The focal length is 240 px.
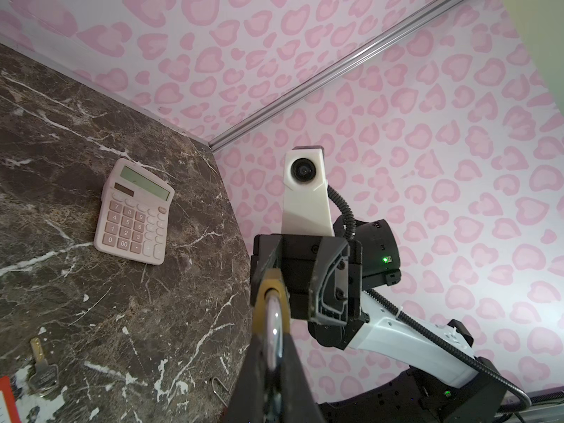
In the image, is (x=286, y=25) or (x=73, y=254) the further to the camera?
(x=286, y=25)

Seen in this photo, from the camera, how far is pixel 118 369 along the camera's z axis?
0.293m

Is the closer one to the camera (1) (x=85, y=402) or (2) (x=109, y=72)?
(1) (x=85, y=402)

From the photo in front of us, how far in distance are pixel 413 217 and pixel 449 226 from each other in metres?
0.095

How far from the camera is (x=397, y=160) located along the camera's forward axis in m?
0.747

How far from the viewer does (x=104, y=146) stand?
401 mm

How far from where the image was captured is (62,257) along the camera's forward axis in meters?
0.280

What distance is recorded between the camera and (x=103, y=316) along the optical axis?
0.300 metres

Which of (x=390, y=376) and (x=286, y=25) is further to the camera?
(x=390, y=376)

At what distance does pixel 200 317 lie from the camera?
46.5 cm

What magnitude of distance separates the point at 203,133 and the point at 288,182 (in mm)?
680

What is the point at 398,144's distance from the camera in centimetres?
74.5

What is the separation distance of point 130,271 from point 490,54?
100.2cm

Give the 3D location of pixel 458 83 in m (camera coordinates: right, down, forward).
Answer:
(0.502, -0.341, 0.705)

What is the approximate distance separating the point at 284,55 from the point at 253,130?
27.7 centimetres

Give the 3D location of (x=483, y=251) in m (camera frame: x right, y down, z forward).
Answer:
(0.565, 0.105, 0.699)

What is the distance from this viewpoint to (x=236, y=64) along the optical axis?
22.96 inches

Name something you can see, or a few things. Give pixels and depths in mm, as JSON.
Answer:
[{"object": "pink calculator", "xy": [134, 213], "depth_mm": 381}]
